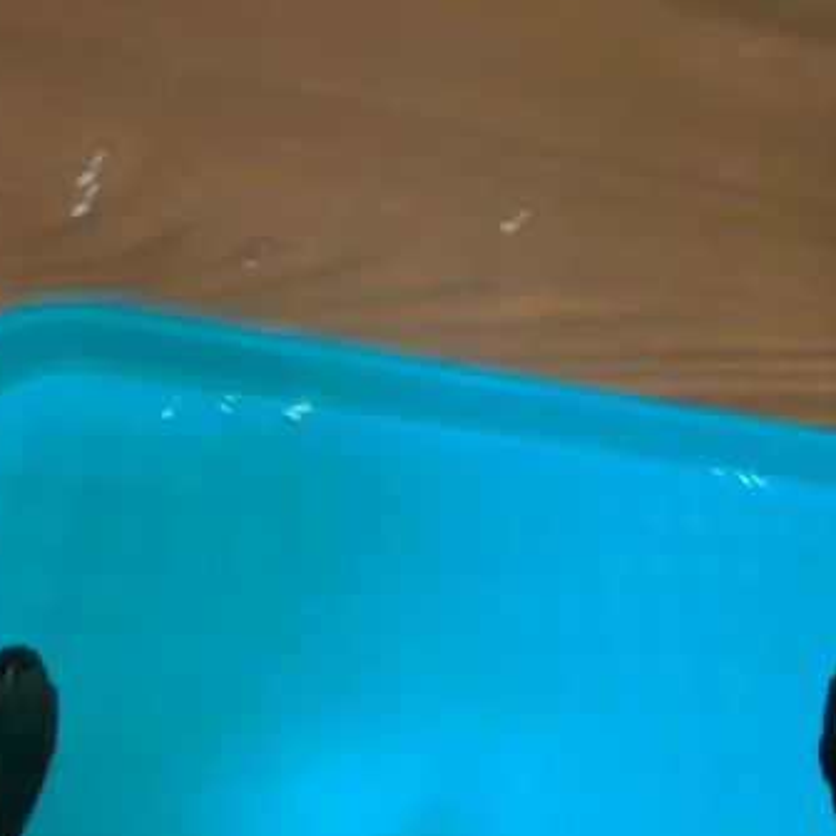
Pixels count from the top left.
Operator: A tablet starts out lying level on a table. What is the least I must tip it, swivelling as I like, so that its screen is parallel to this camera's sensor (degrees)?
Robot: 34
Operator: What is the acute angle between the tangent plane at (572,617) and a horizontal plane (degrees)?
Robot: 1
